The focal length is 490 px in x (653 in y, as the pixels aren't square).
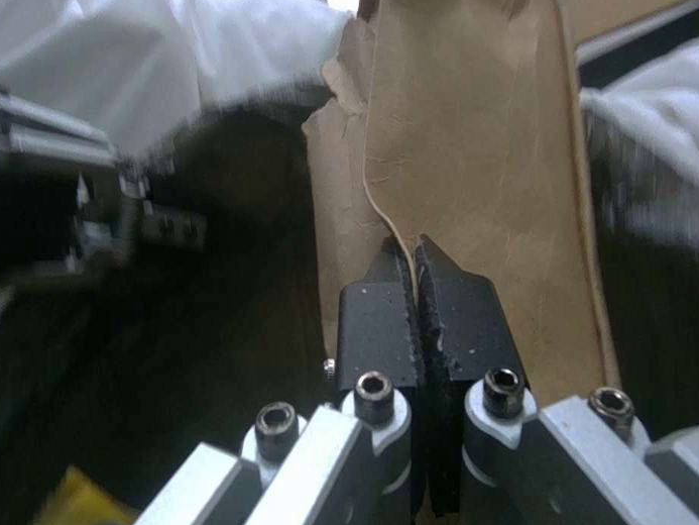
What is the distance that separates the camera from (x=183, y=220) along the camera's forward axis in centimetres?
22.7

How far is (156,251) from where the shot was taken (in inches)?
8.86

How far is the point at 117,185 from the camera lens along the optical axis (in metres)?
0.21

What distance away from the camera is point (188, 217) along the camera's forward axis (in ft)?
0.75

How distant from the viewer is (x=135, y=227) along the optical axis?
0.22m

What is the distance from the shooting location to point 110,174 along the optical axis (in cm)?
21.1

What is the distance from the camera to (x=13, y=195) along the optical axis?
0.20m

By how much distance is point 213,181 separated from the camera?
22.7 cm

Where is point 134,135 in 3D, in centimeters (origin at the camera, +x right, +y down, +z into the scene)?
(-13.6, -6.0, 31.3)

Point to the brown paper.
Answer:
[474, 120]
